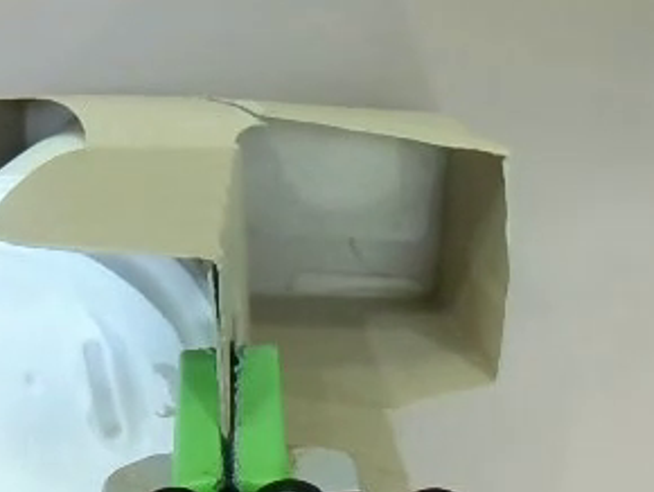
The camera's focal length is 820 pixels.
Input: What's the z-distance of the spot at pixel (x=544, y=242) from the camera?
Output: 0.374 metres
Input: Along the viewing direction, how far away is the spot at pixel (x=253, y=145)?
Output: 0.346 metres
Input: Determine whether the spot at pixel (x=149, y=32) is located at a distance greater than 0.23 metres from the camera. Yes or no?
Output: yes
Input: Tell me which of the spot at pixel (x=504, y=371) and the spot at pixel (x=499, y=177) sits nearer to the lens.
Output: the spot at pixel (x=499, y=177)
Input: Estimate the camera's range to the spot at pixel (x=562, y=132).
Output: 0.366 metres
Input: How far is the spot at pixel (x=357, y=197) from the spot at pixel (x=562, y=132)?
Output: 0.101 metres
